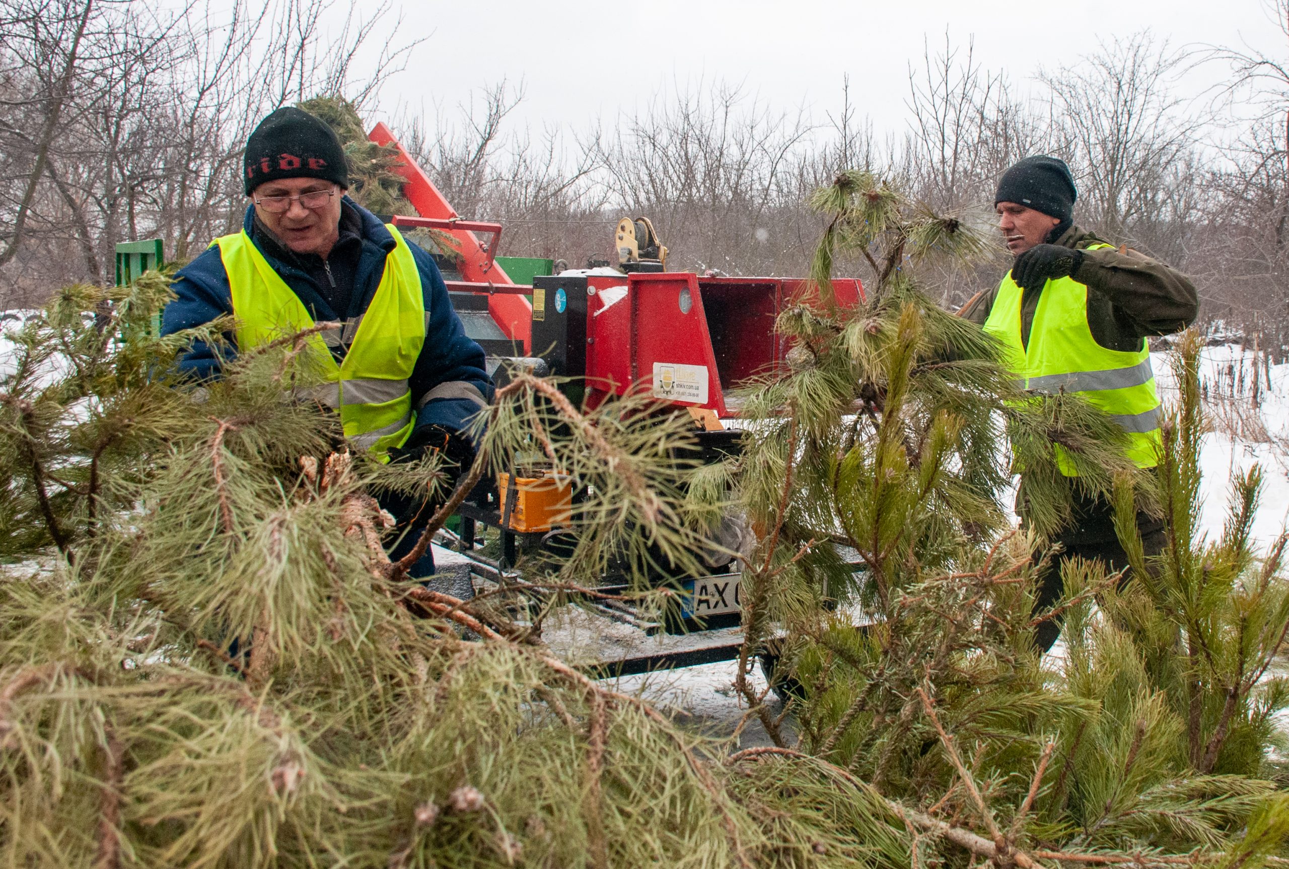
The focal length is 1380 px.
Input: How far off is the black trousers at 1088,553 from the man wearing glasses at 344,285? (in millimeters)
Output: 1997
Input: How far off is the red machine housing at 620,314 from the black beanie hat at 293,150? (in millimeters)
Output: 1581
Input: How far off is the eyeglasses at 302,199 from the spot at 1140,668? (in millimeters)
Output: 1882
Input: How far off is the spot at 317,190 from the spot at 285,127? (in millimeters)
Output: 142
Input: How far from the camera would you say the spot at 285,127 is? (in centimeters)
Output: 289.1
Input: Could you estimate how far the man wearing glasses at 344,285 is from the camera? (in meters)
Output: 2.990
